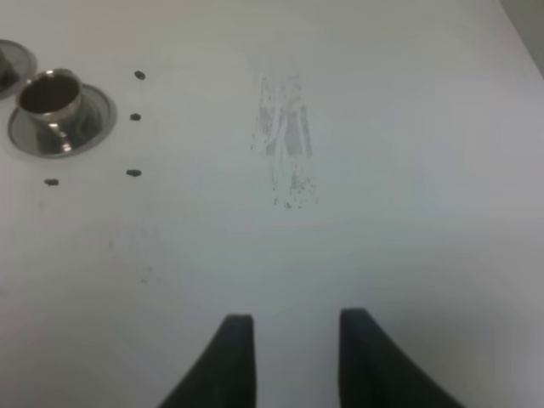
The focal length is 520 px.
Report the depth value at the spot at pixel column 414, row 81. Reply in plain English. It's about 20.9 in away.
Who is nearer to the camera, the spot at pixel column 152, row 382 or the spot at pixel column 452, row 170? Reply in plain English. That's the spot at pixel column 152, row 382.
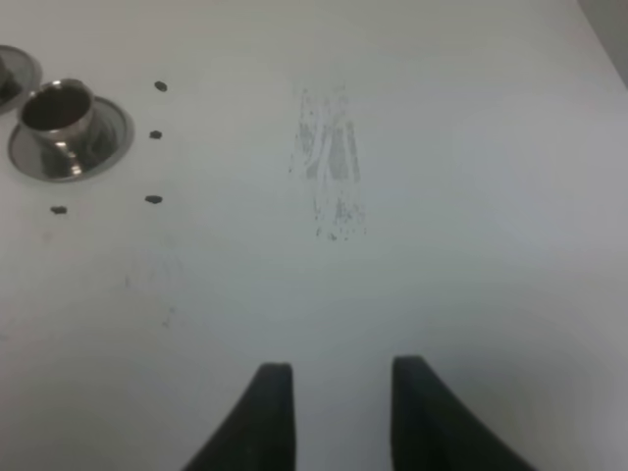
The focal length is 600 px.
Report the depth value at the spot at pixel column 608, row 176. Reply in plain English. It's about 18.9 in away.
Who is nearer to the camera, the spot at pixel column 149, row 15 or the spot at pixel column 451, row 323? Reply in plain English. That's the spot at pixel column 451, row 323.
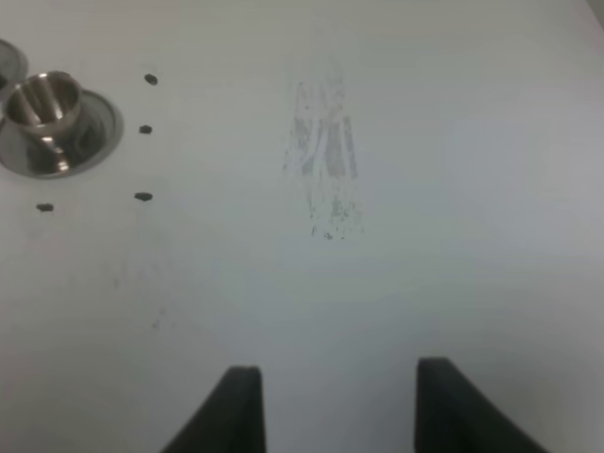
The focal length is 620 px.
Report the depth value at the spot at pixel column 3, row 401. Reply in plain English. It's about 14.8 in away.
Who is nearer to the camera, the spot at pixel column 283, row 291 or the spot at pixel column 172, row 117? Reply in plain English. That's the spot at pixel column 283, row 291.
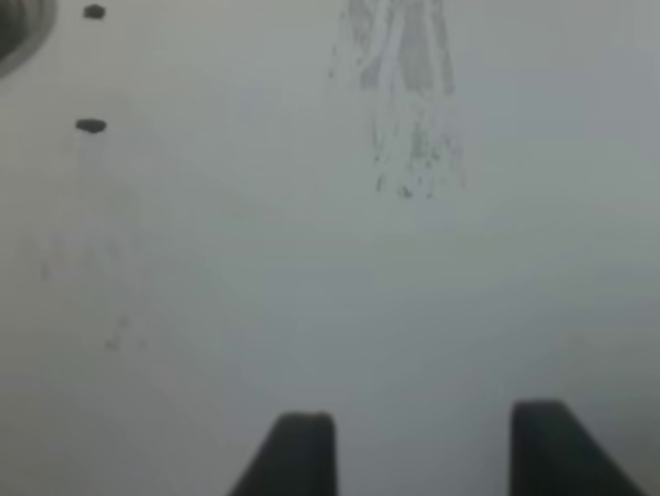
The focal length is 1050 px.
Report the depth value at the spot at pixel column 356, row 18. Reply in plain English. It's about 19.5 in away.
